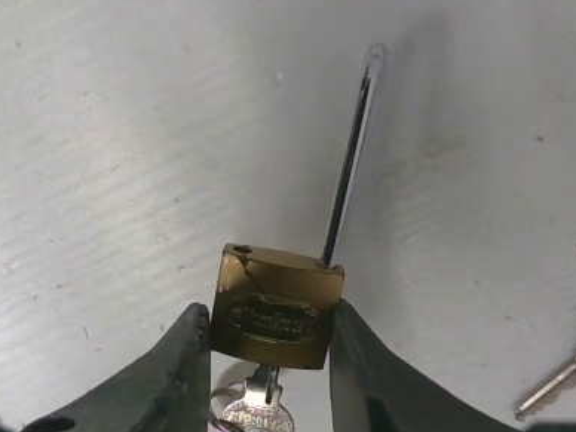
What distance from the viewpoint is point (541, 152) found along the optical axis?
6.38 inches

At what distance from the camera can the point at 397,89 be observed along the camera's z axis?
16.0cm

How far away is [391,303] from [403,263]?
13 millimetres

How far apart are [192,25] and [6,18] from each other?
5.2cm

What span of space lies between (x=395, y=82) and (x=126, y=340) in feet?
0.38

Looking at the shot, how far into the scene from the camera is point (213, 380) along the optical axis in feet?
0.60

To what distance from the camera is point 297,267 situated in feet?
0.45

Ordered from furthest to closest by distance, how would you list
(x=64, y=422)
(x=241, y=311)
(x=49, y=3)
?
(x=49, y=3) → (x=241, y=311) → (x=64, y=422)

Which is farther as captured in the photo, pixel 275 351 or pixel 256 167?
pixel 256 167

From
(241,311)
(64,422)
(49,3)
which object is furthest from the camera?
(49,3)

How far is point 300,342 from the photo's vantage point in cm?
14.0

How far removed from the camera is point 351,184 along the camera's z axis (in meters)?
0.17

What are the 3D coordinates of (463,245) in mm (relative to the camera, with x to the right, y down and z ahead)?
(52, 9, 170)

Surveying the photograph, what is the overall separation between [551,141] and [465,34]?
38mm

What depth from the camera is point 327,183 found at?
0.17 metres

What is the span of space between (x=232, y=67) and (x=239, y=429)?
102 mm

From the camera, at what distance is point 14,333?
0.608 feet

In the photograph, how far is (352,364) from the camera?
0.345 ft

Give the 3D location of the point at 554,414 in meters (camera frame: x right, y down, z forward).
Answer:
(0.086, 0.064, 0.183)

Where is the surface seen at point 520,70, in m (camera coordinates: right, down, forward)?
(0.062, -0.039, 0.157)

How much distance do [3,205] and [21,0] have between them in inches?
2.33

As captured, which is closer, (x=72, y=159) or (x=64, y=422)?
(x=64, y=422)
